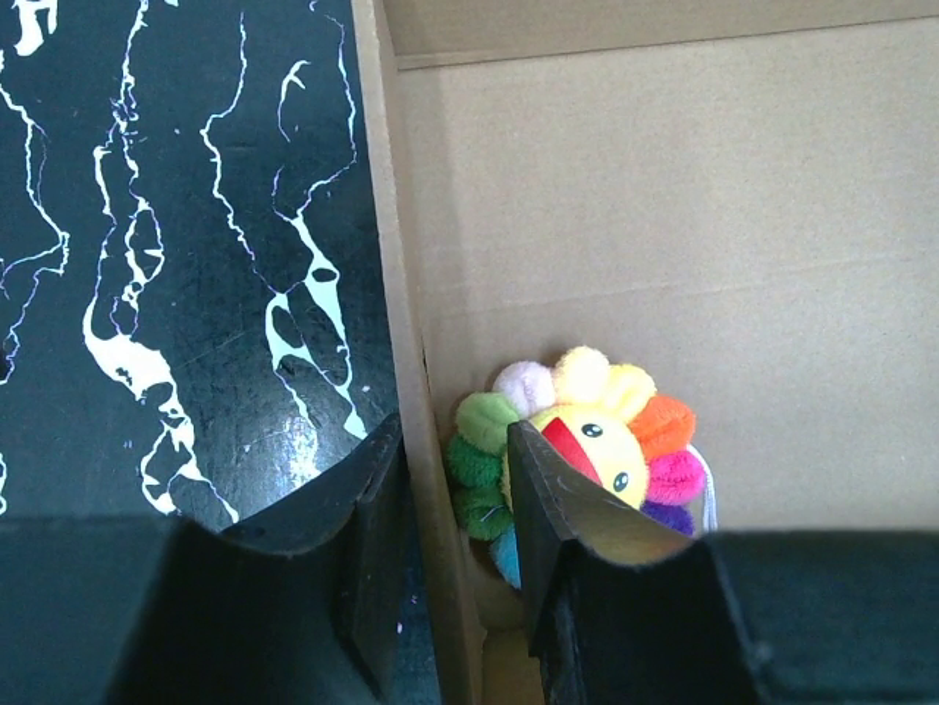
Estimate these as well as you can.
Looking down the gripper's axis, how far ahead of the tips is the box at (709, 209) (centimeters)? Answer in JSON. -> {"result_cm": 7.6}
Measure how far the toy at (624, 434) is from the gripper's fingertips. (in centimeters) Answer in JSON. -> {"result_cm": 4.1}
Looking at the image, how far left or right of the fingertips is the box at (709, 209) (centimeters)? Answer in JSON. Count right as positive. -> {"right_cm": 7.9}
